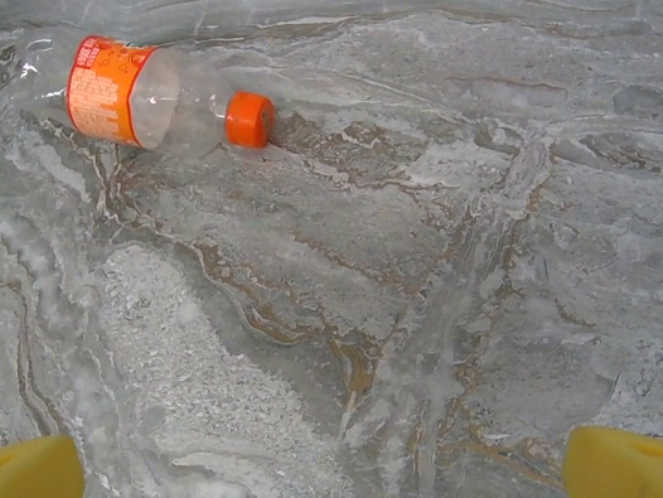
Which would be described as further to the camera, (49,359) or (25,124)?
(25,124)

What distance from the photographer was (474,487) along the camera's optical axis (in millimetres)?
199

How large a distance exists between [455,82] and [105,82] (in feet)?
0.67

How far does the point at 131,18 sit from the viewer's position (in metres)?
0.38

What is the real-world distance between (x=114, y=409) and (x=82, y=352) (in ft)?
0.13

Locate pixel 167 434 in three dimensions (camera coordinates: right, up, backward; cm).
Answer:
(-7.8, -8.8, -22.7)

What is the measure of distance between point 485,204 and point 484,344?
7.6 centimetres

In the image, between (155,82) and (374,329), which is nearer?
(374,329)

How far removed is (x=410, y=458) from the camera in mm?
208

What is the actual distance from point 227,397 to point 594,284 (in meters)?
0.18

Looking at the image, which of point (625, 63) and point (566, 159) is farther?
point (625, 63)

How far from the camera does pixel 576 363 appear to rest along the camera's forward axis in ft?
0.71

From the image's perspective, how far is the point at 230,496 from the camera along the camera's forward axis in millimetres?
210

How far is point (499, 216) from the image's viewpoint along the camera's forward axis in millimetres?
256

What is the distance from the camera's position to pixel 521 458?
0.663 feet

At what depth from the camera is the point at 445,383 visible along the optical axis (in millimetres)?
221

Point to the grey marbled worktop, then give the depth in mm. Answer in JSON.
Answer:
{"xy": [441, 294], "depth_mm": 241}

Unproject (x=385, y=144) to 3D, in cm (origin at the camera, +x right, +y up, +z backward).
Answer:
(3.1, 6.0, -28.8)

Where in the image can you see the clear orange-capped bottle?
[159,92]
